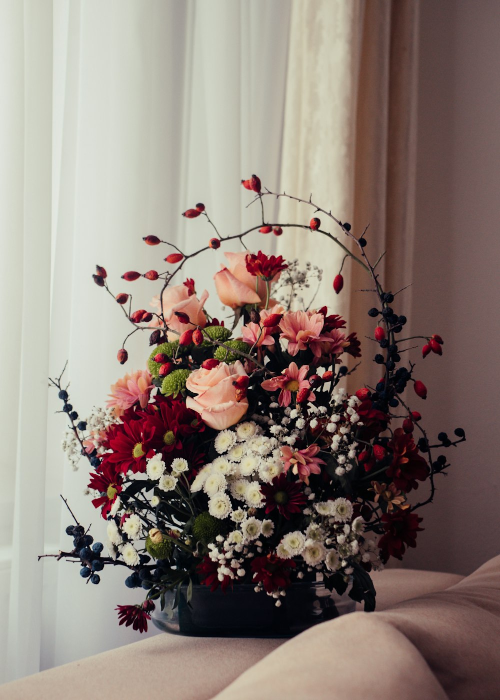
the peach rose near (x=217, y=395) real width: 59 mm
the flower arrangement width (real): 397 mm
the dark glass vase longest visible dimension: 196 mm
